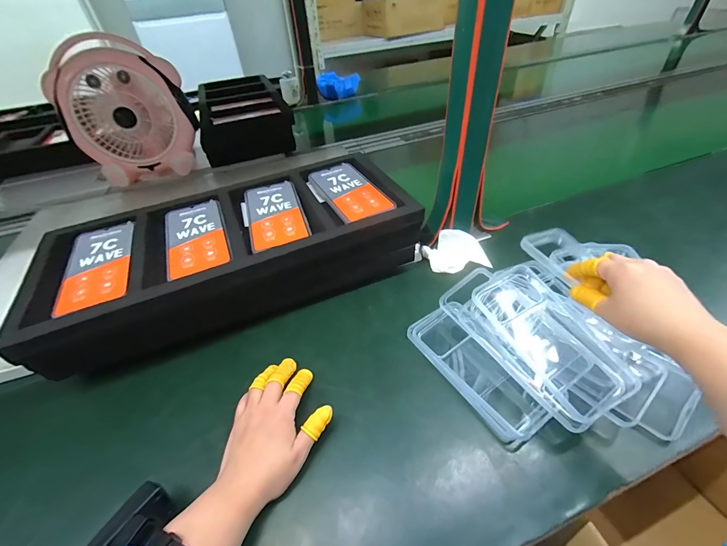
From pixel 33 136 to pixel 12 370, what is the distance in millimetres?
815

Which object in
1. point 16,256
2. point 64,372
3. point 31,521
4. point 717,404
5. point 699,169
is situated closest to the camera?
point 717,404

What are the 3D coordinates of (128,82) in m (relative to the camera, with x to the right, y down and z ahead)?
(-0.490, -0.397, 0.679)

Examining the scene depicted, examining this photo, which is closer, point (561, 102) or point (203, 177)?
point (203, 177)

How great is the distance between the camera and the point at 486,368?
0.39 m

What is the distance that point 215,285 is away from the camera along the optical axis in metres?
0.37

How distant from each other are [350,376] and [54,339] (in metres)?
0.31

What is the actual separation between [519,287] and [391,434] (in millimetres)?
228

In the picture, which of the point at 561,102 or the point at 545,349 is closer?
the point at 545,349

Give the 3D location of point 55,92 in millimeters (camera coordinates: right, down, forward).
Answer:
(-603, -353, 638)

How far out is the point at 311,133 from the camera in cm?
128.4

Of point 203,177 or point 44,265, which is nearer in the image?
point 44,265

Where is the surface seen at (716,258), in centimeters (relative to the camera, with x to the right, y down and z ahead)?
(53.5, -2.1, 49.4)

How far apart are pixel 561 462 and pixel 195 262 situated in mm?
456

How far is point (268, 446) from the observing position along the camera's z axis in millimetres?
310

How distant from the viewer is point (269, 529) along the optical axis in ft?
0.97

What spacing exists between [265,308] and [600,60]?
242.3cm

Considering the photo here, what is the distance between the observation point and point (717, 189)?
2.070 feet

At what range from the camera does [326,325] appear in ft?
1.45

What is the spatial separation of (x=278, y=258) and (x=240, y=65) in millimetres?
2231

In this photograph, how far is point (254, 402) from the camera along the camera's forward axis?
346mm

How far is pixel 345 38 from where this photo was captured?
2.06 meters

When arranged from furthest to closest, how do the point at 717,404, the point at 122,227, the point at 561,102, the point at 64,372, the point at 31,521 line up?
the point at 561,102 → the point at 122,227 → the point at 64,372 → the point at 31,521 → the point at 717,404
